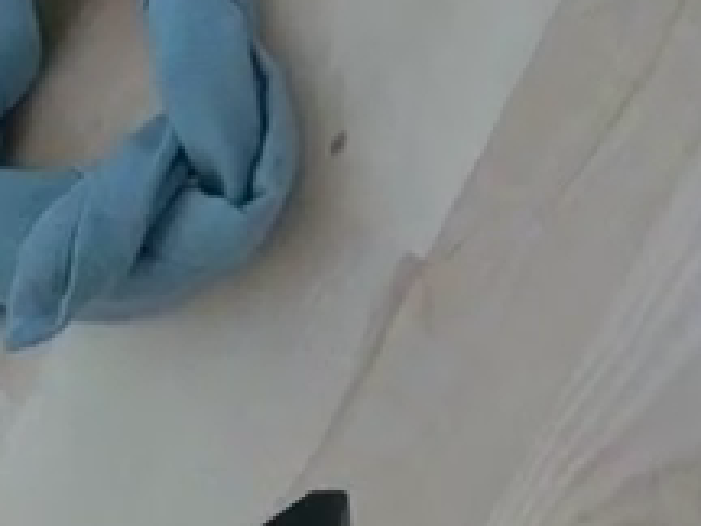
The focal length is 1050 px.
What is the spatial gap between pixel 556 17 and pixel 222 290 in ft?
0.37

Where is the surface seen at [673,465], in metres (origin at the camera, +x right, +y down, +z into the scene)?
(0.074, 0.046, 0.231)

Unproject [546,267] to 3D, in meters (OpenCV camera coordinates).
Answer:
(0.047, 0.001, 0.251)

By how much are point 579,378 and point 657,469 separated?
0.03 meters

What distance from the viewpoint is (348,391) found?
0.27 metres

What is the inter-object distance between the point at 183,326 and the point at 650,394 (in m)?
0.13

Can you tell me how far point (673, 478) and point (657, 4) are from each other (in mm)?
110

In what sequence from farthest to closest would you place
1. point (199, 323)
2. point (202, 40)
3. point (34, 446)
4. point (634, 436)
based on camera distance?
point (34, 446)
point (199, 323)
point (202, 40)
point (634, 436)

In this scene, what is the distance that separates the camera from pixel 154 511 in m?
0.29

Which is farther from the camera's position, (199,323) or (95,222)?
(199,323)

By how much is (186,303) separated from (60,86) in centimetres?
7.9

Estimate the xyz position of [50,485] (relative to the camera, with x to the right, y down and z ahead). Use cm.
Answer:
(-8.7, 6.5, 31.1)

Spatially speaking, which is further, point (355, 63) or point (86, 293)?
point (355, 63)

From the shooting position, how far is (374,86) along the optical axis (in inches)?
10.95

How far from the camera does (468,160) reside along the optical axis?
0.865ft

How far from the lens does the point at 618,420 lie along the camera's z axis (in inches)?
9.38

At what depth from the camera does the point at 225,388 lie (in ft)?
0.94

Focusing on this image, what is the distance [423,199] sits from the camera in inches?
10.55

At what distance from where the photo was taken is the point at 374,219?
0.897 ft

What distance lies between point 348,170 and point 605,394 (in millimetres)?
89

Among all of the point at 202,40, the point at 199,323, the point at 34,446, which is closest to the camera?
the point at 202,40

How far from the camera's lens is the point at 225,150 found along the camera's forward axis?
0.861 feet

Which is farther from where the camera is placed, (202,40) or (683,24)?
(202,40)
